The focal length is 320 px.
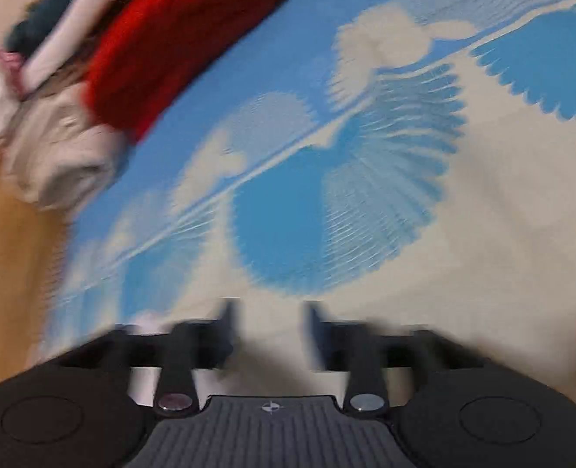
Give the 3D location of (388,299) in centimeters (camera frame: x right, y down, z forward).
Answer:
(5.8, 3.8, 18.0)

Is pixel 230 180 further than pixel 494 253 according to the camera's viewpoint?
Yes

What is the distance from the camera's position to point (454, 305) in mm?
151

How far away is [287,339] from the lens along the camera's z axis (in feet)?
0.711

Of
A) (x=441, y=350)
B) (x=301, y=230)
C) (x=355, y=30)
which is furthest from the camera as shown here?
(x=355, y=30)

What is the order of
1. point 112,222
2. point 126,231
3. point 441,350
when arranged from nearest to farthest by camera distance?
point 441,350 < point 126,231 < point 112,222

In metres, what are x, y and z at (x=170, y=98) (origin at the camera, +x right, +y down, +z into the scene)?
(-0.300, -0.351, 0.754)

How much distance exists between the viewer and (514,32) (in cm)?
16.9

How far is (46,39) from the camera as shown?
689mm

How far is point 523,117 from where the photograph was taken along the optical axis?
0.500 feet

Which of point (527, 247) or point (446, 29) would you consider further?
point (446, 29)

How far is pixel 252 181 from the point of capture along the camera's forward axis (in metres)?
0.335

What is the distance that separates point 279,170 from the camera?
0.309 meters

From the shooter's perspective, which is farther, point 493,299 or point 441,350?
point 493,299

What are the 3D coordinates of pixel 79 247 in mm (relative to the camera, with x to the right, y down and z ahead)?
(-678, 45, 905)

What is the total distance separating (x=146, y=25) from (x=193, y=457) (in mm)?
768

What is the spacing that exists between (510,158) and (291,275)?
0.172 meters

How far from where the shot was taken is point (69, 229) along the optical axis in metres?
1.161

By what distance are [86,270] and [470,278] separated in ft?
2.770

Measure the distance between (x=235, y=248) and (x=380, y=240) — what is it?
0.153 meters

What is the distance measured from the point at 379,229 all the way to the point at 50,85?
104.2 cm

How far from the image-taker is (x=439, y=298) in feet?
0.519

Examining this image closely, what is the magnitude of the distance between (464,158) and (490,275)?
0.075 meters
